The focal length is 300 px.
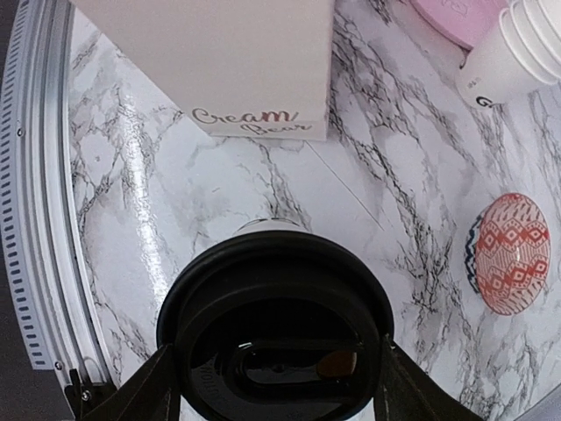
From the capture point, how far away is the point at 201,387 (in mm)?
88

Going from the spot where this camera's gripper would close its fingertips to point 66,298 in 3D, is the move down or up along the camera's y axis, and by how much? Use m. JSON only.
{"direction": "down", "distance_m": 0.043}

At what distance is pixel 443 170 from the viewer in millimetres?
283

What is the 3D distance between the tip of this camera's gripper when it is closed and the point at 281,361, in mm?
5

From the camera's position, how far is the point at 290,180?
0.28 meters

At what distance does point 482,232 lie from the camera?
22.0 centimetres

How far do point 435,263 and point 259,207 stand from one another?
0.18 metres

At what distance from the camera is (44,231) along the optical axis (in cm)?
26.2

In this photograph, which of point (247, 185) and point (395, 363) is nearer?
point (395, 363)

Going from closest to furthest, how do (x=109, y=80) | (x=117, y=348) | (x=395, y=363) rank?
(x=395, y=363) → (x=117, y=348) → (x=109, y=80)

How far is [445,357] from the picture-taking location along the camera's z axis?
264 mm

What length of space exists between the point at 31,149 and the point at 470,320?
0.53 m

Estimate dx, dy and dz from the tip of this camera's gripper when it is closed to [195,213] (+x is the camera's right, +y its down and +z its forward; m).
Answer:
(-0.071, -0.047, 0.175)

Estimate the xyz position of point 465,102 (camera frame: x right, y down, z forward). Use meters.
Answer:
(0.227, -0.126, 0.293)

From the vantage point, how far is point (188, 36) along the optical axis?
0.11 metres

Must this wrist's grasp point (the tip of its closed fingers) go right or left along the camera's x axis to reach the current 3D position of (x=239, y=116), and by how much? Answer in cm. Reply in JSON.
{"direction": "left", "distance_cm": 2.5}

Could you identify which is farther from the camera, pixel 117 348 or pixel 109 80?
pixel 109 80

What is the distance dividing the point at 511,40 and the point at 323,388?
301mm

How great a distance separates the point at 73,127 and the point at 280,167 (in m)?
0.23

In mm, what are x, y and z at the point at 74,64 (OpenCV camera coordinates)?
(-238, -172, 279)

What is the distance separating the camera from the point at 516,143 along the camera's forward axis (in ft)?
0.96

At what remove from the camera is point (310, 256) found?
9.0cm

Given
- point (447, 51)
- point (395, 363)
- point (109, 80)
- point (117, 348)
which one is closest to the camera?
point (395, 363)

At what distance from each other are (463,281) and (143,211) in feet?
1.09

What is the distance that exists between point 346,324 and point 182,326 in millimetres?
50

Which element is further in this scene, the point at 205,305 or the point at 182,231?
the point at 182,231

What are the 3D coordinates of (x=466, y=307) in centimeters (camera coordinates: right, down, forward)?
(21.0, 10.7, 27.0)
